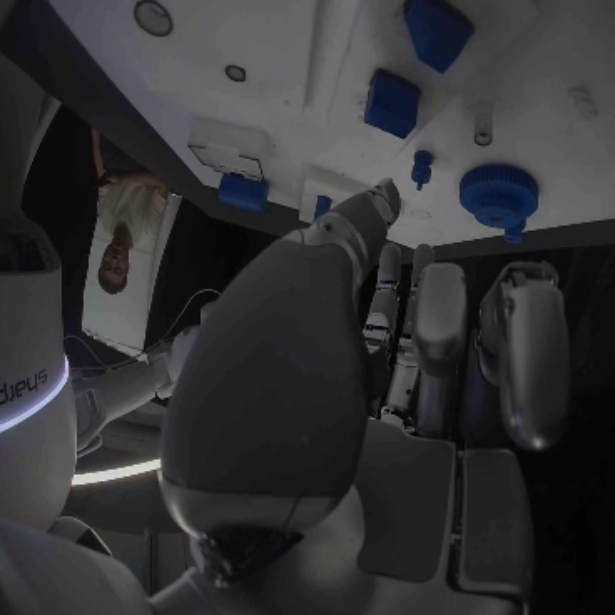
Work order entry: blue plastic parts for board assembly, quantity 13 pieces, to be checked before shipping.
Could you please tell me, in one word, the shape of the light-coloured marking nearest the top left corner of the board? Round
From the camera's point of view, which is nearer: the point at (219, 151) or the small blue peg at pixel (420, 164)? The small blue peg at pixel (420, 164).
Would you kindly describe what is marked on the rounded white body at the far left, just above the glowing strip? Dark upside-down lettering
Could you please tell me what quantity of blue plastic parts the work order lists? 13 pieces
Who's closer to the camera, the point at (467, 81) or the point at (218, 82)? The point at (467, 81).
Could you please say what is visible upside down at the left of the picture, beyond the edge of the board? A person
